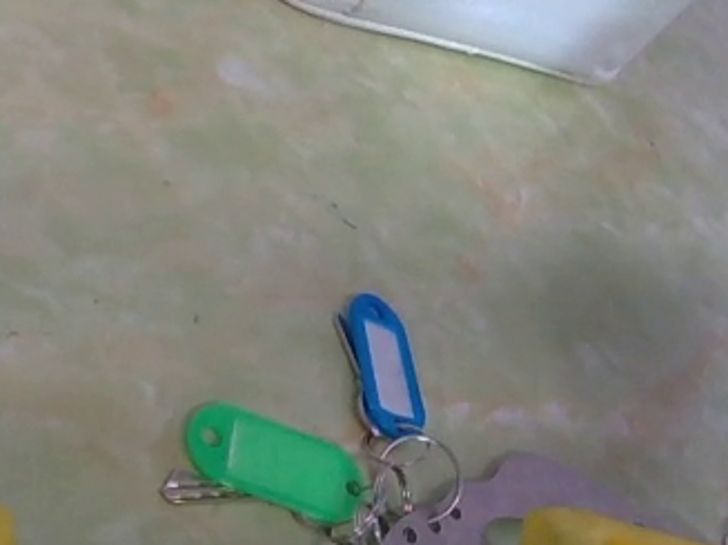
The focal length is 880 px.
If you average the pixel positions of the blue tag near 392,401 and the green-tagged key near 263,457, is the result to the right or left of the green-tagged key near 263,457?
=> right
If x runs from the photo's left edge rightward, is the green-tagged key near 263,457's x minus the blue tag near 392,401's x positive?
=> no
